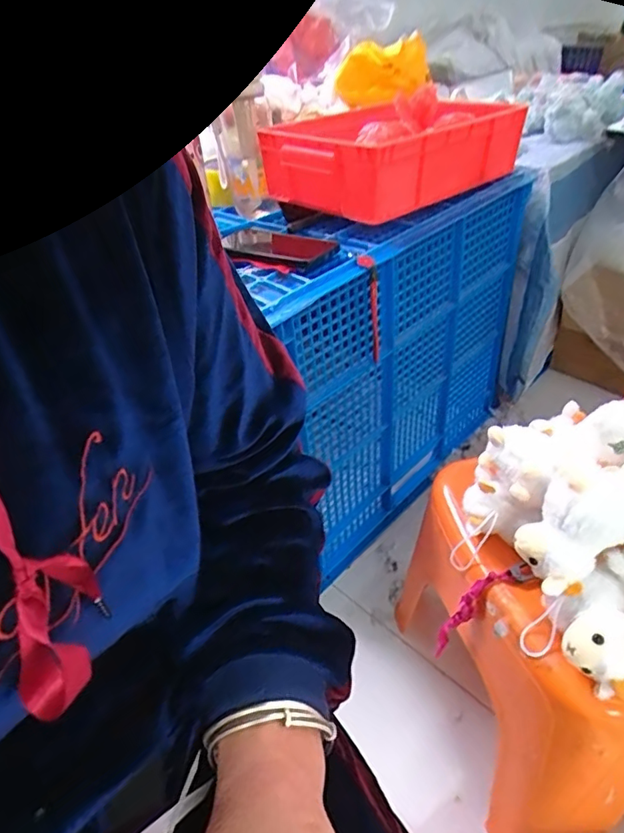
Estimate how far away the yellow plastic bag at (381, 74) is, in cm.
110.0
